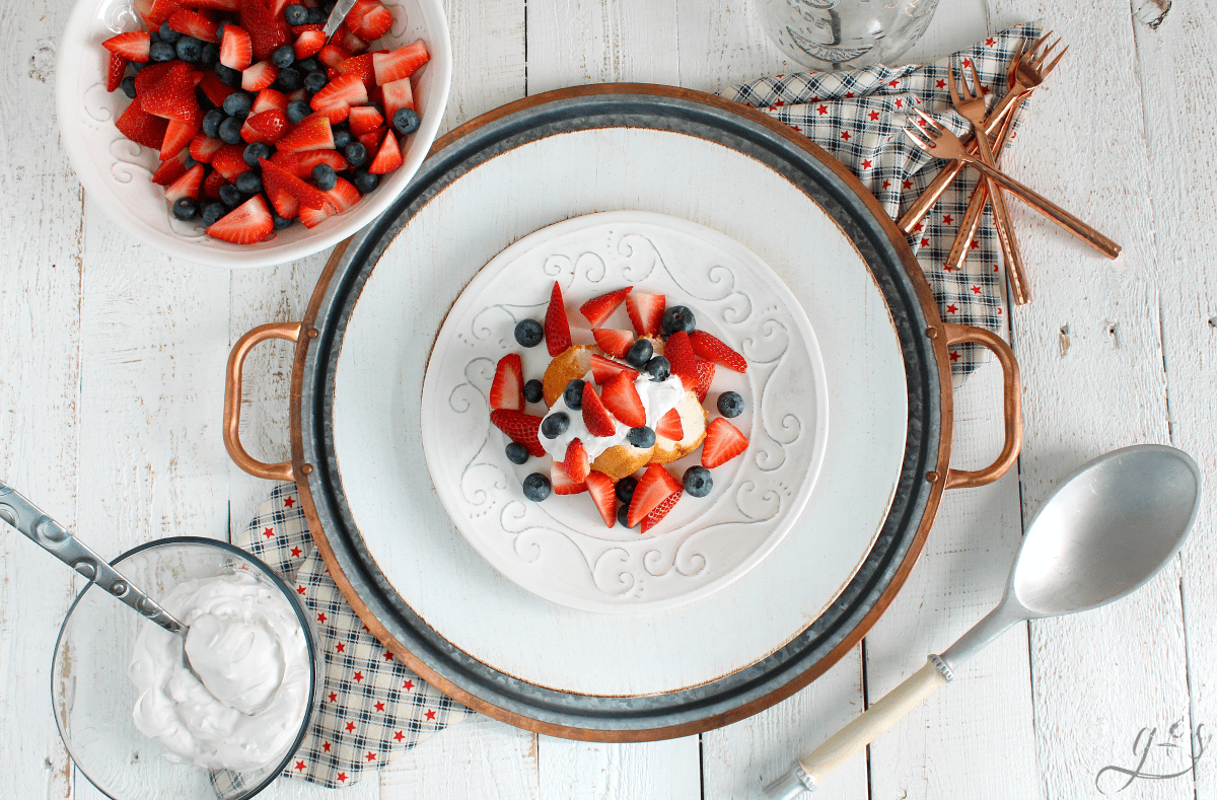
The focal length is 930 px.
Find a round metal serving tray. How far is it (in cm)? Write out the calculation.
Location: (802, 643)
Opposite edges: (242, 467), (1015, 370)
Apparent size = √((1015 - 242)² + (467 - 370)²) = 779 px
Physical size ≈ 43.1 cm
Distance from the camera = focal length · physical size / apparent size = 930 · 43.1 / 779 = 51.5 cm
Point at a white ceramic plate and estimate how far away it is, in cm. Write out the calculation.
Location: (572, 522)
Opposite edges: (467, 536), (787, 292)
Apparent size = √((787 - 467)² + (536 - 292)²) = 402 px
Physical size ≈ 21.9 cm
Distance from the camera = focal length · physical size / apparent size = 930 · 21.9 / 402 = 50.7 cm
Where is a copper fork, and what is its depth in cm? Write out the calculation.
Location: (1029, 196)
Opposite edges: (911, 123), (1118, 255)
Apparent size = √((1118 - 911)² + (255 - 123)²) = 246 px
Physical size ≈ 13.5 cm
Distance from the camera = focal length · physical size / apparent size = 930 · 13.5 / 246 = 51.0 cm
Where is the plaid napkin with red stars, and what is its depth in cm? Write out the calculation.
Location: (906, 165)
Opposite edges: (854, 71), (1003, 329)
Apparent size = √((1003 - 854)² + (329 - 71)²) = 298 px
Physical size ≈ 16.7 cm
Distance from the camera = focal length · physical size / apparent size = 930 · 16.7 / 298 = 52.1 cm
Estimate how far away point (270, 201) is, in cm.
47.0
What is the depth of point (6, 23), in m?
0.546
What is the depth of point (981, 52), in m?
0.523
